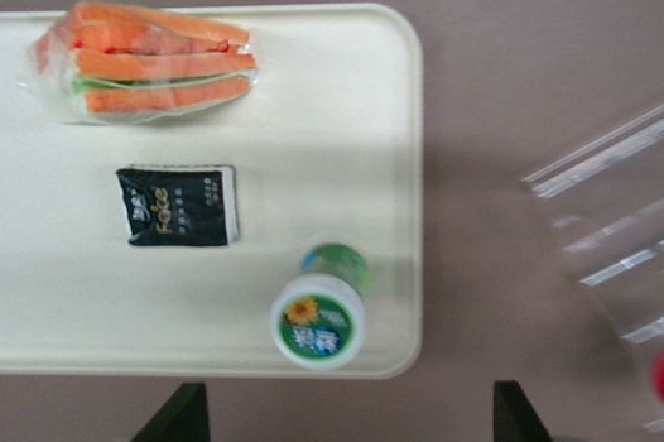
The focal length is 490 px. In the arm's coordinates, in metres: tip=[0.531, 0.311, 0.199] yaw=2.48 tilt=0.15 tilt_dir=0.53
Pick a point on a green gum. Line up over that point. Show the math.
Green gum: at (318, 320)
Going straight down, the gripper lands at: (388, 217)
Error right in the picture ≈ -0.037 m
Error up in the picture ≈ -0.037 m
Picture right, in the arm's axes = (cos(yaw), sin(yaw)) = (cos(2.48), sin(2.48)) = (-0.789, 0.614)
Picture up, in the arm's axes = (-sin(yaw), cos(yaw)) = (-0.614, -0.789)
Move = error right × picture right + error up × picture up = -0.037 × (-0.789, 0.614) + (-0.037) × (-0.614, -0.789) = (0.052, 0.006) m
Target = tip + move = (0.531, 0.311) + (0.052, 0.006) = (0.583, 0.317) m
Length of the move = √(0.052² + 0.006²) = 0.052 m
Lined up to begin with (within 0.02 m)? 0.052 ≥ 0.02, so no
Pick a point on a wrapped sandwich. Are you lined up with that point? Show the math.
Wrapped sandwich: at (147, 61)
Going straight down, the gripper lands at: (388, 217)
Error right in the picture ≈ -0.119 m
Error up in the picture ≈ 0.107 m
Picture right, in the arm's axes = (cos(yaw), sin(yaw)) = (cos(2.48), sin(2.48)) = (-0.789, 0.614)
Picture up, in the arm's axes = (-sin(yaw), cos(yaw)) = (-0.614, -0.789)
Move = error right × picture right + error up × picture up = -0.119 × (-0.789, 0.614) + 0.107 × (-0.614, -0.789) = (0.028, -0.157) m
Target = tip + move = (0.531, 0.311) + (0.028, -0.157) = (0.559, 0.154) m
Length of the move = √(0.028² + (-0.157)²) = 0.159 m
Lined up (within 0.02 m)? 0.159 ≥ 0.02, so no
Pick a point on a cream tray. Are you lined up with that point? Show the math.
Cream tray: at (393, 104)
Going straight down, the gripper lands at: (388, 217)
Error right in the picture ≈ 0.004 m
Error up in the picture ≈ 0.079 m
Picture right, in the arm's axes = (cos(yaw), sin(yaw)) = (cos(2.48), sin(2.48)) = (-0.789, 0.614)
Picture up, in the arm's axes = (-sin(yaw), cos(yaw)) = (-0.614, -0.789)
Move = error right × picture right + error up × picture up = 0.004 × (-0.789, 0.614) + 0.079 × (-0.614, -0.789) = (-0.052, -0.060) m
Target = tip + move = (0.531, 0.311) + (-0.052, -0.060) = (0.479, 0.251) m
Length of the move = √((-0.052)² + (-0.060)²) = 0.079 m
Lined up (within 0.02 m)? 0.079 ≥ 0.02, so no
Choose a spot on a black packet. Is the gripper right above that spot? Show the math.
Black packet: at (177, 205)
Going straight down, the gripper lands at: (388, 217)
Error right in the picture ≈ -0.140 m
Error up in the picture ≈ 0.018 m
Picture right, in the arm's axes = (cos(yaw), sin(yaw)) = (cos(2.48), sin(2.48)) = (-0.789, 0.614)
Picture up, in the arm's axes = (-sin(yaw), cos(yaw)) = (-0.614, -0.789)
Move = error right × picture right + error up × picture up = -0.140 × (-0.789, 0.614) + 0.018 × (-0.614, -0.789) = (0.099, -0.100) m
Target = tip + move = (0.531, 0.311) + (0.099, -0.100) = (0.630, 0.211) m
Length of the move = √(0.099² + (-0.100)²) = 0.141 m
Lined up (within 0.02 m)? 0.141 ≥ 0.02, so no
